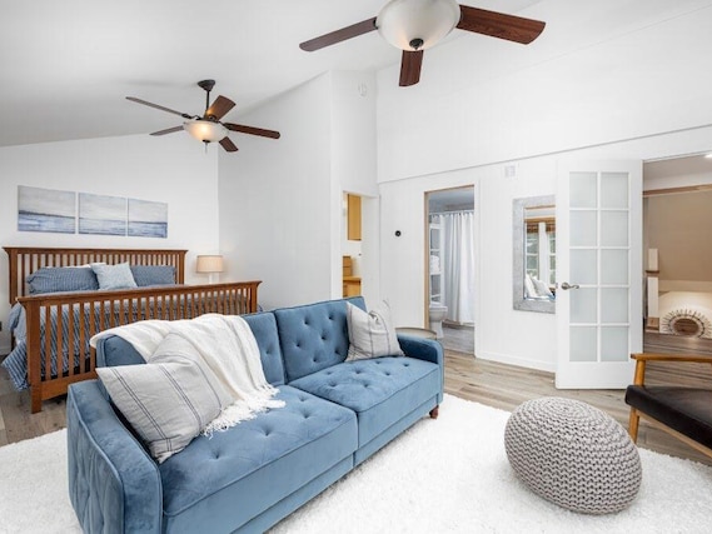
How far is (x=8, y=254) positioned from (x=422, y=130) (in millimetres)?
5132

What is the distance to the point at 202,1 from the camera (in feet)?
7.42

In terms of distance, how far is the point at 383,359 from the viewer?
257 centimetres

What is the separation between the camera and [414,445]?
2.22 metres

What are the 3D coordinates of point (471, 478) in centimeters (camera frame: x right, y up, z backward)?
(61, -113, -191)

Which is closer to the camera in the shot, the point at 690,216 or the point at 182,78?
the point at 182,78

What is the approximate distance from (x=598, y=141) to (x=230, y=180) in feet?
15.8

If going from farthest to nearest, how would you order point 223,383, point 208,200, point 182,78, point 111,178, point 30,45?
point 208,200, point 111,178, point 182,78, point 30,45, point 223,383

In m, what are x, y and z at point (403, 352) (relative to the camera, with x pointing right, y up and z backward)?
(0.36, -0.66, -2.76)

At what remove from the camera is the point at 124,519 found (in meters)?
1.00

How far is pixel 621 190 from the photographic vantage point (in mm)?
3364

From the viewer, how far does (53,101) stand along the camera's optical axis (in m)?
2.97

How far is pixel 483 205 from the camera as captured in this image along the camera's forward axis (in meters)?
4.15

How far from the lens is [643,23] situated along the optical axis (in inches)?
126

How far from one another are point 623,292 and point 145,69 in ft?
15.4

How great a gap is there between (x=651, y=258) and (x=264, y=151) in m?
6.72

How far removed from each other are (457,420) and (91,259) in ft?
15.6

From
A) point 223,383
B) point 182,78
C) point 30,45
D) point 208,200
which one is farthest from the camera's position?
point 208,200

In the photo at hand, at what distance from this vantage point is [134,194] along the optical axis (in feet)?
16.1

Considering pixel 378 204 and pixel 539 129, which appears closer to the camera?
pixel 539 129

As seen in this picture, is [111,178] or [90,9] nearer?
[90,9]

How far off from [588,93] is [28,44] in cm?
446

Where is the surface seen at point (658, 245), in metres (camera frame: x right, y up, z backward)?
(5.16, 0.36, -6.29)
